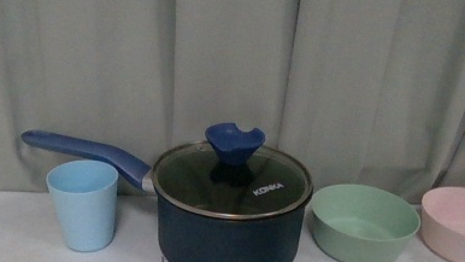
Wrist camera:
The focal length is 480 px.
<question>To move the light blue cup away from the middle of the image, do I slide it left or right?</question>
<answer>left</answer>
<question>Which side of the frame, right or left, holds the light blue cup?</question>
<answer>left</answer>
